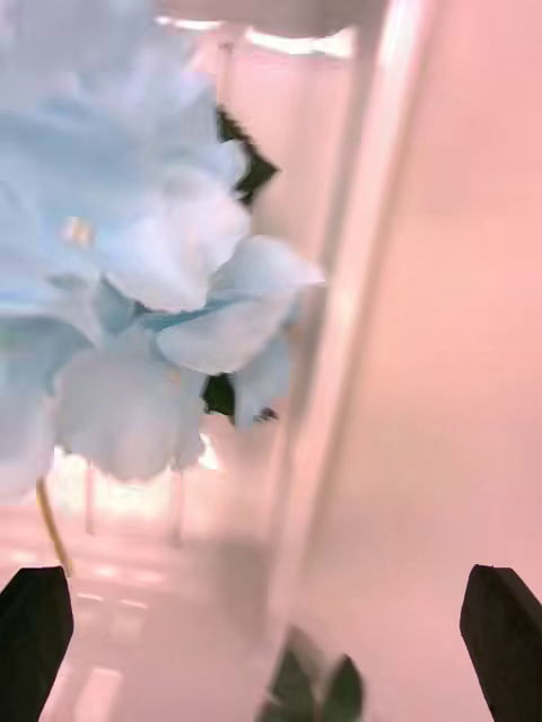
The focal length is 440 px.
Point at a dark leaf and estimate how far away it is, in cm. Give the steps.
Position in the image: (344, 695)
Endpoints: (328, 688), (363, 693)
Size in the image = √((363 − 328)² + (693 − 688)²) = 35 px
Real size ≈ 2.5 cm
Distance from the camera = focal length × real size ÷ size in the image = 440 × 2.5 ÷ 35 = 31.4 cm
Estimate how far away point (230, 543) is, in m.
0.259
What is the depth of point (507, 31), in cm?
18.4
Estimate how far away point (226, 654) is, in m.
0.242
